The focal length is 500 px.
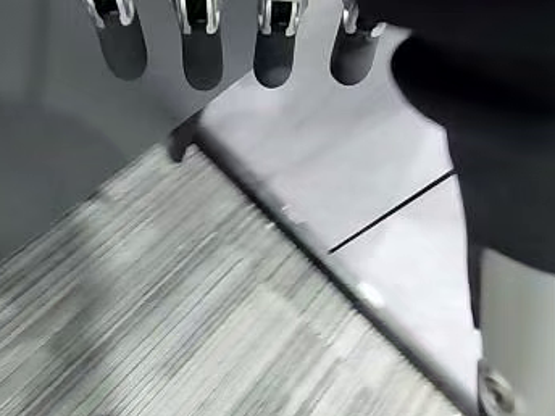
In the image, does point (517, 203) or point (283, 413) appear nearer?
point (517, 203)

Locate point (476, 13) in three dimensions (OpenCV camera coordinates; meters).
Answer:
(0.024, -0.023, 0.060)

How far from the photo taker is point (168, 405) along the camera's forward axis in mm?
649

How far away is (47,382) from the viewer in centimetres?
61.8

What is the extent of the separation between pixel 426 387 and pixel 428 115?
0.755 m

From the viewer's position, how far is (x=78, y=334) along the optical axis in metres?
0.646

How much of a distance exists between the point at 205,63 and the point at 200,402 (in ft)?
1.897

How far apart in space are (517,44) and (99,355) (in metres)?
0.670

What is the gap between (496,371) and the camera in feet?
0.355

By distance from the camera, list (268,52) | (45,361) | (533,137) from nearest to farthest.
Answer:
1. (533,137)
2. (268,52)
3. (45,361)

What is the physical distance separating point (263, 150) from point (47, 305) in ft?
1.201

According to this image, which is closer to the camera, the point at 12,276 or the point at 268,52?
the point at 268,52

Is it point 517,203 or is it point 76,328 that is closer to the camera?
point 517,203

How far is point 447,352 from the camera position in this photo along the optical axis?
763 mm

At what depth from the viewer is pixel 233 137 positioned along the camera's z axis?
0.807m

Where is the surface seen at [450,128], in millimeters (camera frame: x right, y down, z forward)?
(27, -12, 77)

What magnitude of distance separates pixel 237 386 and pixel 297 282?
0.166 metres

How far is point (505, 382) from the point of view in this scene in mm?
107

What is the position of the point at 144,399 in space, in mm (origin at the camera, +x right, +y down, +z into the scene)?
(-167, 238, 643)

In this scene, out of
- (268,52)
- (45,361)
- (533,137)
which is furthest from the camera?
(45,361)

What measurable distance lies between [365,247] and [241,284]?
18.6 centimetres

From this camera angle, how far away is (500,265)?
0.293ft

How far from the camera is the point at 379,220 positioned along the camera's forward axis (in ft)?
2.239
